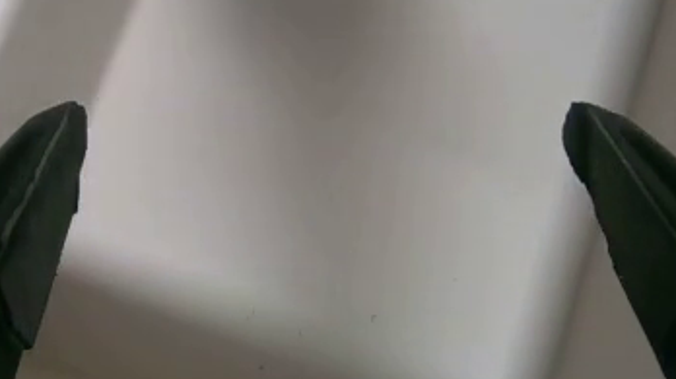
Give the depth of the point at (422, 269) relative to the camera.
15.3in.

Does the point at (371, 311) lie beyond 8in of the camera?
Yes.

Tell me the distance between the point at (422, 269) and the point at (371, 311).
1.5in.

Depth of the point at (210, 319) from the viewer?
15.0in.

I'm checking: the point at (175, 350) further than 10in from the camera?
Yes.

